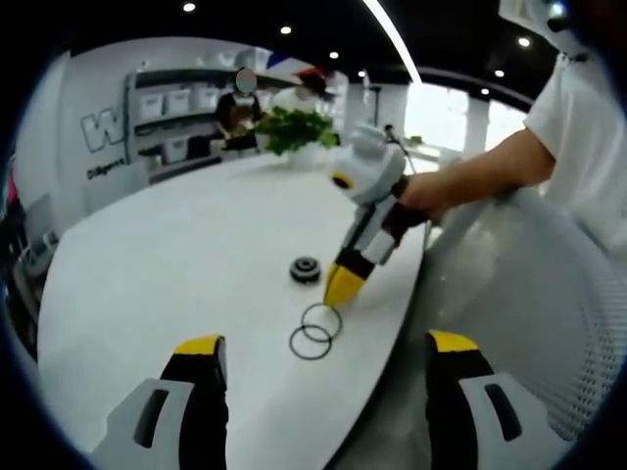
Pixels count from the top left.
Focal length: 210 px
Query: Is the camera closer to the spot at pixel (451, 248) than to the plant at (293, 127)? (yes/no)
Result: Yes.
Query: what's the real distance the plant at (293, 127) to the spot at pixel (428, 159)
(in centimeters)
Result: 260.7 centimeters.
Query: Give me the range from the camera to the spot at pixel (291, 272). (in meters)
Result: 0.278 meters.
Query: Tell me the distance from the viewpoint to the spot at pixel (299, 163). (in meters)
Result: 0.903 meters.
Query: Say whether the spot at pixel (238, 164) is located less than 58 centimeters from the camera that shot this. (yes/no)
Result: No.
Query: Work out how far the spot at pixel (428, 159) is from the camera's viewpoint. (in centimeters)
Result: 261.2 centimeters.
